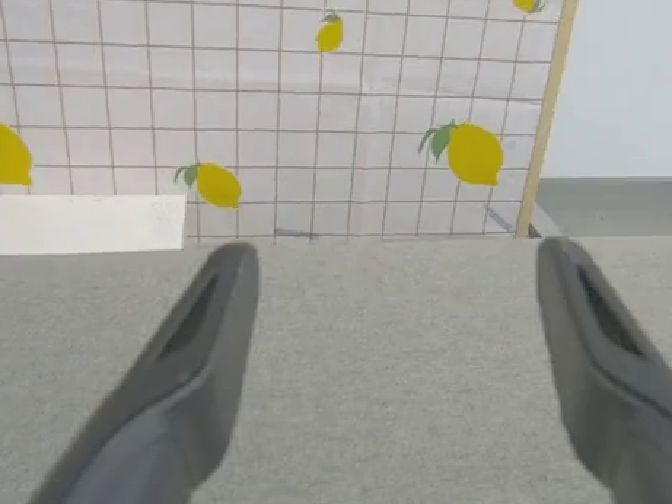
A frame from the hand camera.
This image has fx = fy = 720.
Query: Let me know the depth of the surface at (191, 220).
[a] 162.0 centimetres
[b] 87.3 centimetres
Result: b
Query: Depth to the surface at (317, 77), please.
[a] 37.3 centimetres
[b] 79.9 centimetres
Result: b
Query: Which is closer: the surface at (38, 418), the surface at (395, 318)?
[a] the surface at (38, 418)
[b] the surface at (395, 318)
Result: a
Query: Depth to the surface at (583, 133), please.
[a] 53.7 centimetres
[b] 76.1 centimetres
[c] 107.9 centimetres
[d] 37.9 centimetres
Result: c
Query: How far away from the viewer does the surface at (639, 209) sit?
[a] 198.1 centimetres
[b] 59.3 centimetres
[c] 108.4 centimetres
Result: c
